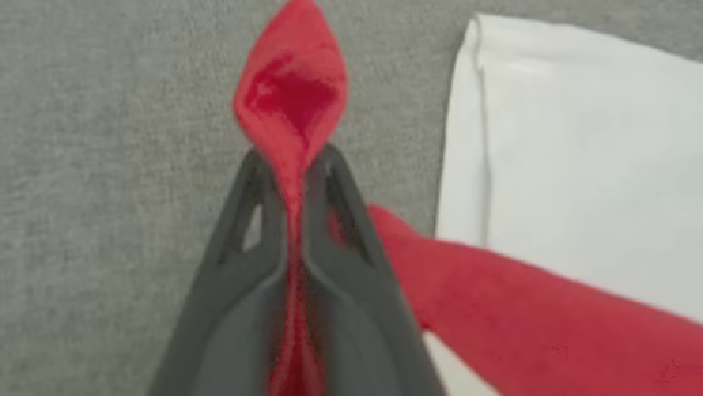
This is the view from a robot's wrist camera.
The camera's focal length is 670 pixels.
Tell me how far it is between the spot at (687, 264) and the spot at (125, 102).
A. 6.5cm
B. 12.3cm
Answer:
B. 12.3cm
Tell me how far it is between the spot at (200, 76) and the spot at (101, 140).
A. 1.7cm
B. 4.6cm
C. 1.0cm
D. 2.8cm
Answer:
D. 2.8cm
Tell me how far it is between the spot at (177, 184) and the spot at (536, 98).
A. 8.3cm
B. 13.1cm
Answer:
A. 8.3cm
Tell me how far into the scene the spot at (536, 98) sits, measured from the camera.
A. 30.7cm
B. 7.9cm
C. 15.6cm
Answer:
C. 15.6cm
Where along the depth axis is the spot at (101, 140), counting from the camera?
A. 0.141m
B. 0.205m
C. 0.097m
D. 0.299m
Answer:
A. 0.141m
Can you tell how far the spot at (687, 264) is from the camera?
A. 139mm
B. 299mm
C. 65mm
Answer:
A. 139mm
